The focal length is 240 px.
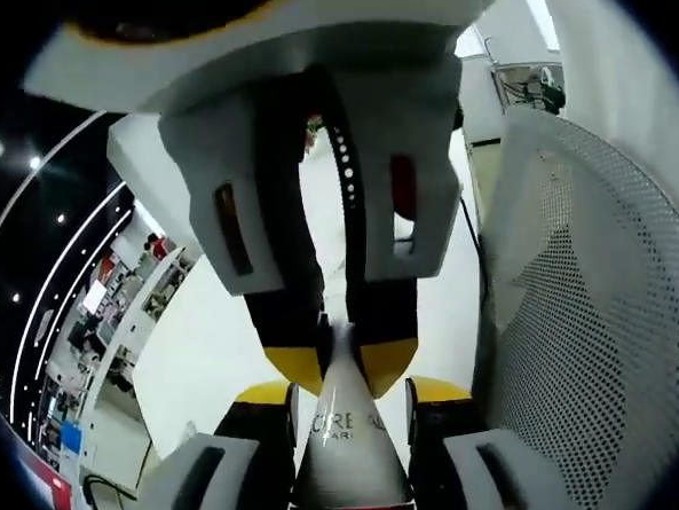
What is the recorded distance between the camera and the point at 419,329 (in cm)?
23.8

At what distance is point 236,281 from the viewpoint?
7.4cm

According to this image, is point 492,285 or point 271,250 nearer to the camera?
point 271,250

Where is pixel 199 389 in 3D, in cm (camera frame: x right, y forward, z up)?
(-27.2, 35.5, -25.1)

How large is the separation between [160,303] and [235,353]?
459.2 centimetres

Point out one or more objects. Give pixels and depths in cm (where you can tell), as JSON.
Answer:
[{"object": "white tube", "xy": [347, 438], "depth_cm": 5.9}, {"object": "perforated white basket wall", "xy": [594, 323]}]

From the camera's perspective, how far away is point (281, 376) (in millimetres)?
289

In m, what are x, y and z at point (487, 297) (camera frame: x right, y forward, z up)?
(0.156, 0.219, -0.043)

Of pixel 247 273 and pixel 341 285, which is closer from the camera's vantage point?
pixel 247 273

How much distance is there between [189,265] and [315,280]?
3.437 metres

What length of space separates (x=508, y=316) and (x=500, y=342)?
2.5cm

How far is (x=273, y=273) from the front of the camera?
2.83 inches

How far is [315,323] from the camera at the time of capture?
3.22 inches

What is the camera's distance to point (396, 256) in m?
0.066

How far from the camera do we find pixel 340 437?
2.35 inches

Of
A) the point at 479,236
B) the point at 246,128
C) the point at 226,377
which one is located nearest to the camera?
the point at 246,128

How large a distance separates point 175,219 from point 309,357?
9.487 feet

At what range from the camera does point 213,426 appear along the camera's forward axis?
272 mm
